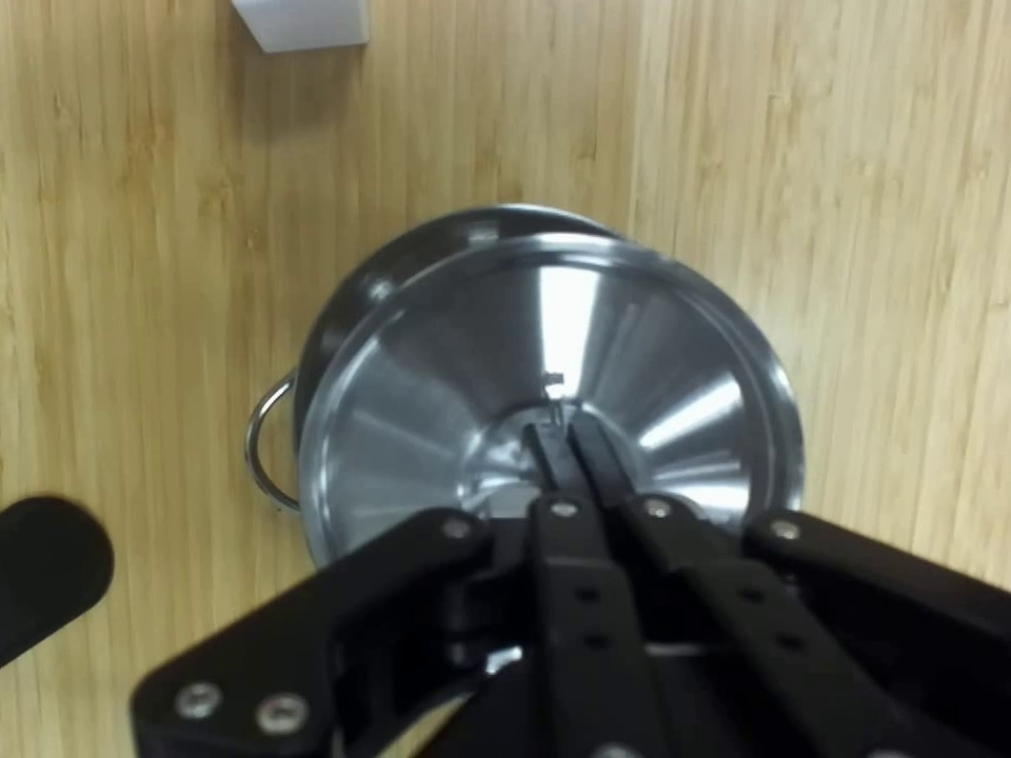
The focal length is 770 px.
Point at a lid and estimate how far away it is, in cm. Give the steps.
Location: (555, 324)
Edges: (309, 409), (782, 370)
Apparent span = √((782 − 309)² + (409 − 370)²) = 475 px
Actual span ≈ 10.9 cm
Distance from the camera = focal length × actual span ÷ apparent span = 770 × 10.9 ÷ 475 = 17.7 cm
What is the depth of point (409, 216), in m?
0.26
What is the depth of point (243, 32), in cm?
25.4
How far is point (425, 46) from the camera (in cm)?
25.3
